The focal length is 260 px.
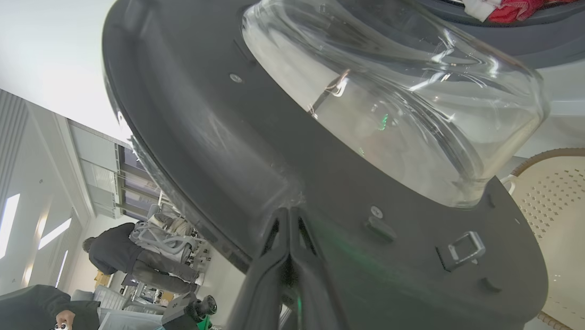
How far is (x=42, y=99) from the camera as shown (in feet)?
6.577

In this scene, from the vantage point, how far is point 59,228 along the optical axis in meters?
3.942

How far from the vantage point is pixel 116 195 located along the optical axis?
445.2cm

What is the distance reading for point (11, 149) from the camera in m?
2.624

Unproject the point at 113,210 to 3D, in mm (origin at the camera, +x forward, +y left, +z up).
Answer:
(4866, 3505, -880)

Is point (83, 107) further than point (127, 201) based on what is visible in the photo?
No

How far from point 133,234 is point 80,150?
6.384 feet

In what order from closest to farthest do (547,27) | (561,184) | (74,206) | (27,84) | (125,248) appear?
(547,27) → (561,184) → (27,84) → (125,248) → (74,206)

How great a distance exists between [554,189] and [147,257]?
323.4 centimetres

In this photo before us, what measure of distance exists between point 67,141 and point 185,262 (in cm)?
238.5

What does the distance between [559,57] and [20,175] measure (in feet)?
14.319

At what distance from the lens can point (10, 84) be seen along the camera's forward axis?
192.4cm

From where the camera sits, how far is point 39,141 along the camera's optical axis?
3.004 metres

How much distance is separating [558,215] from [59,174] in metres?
4.920

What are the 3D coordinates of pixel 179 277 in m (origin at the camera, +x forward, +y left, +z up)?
(2.854, 1.314, -1.302)

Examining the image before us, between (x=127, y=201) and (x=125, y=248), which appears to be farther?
(x=127, y=201)

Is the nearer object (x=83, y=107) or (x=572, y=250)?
(x=572, y=250)

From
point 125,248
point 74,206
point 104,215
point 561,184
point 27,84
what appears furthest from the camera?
point 104,215

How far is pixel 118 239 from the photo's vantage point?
264.5cm

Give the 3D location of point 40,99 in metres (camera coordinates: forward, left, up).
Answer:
(2.015, 2.032, 0.535)

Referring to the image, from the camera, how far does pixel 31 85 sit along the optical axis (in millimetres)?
1855

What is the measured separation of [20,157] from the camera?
2.787 meters

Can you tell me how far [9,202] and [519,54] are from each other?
4411mm
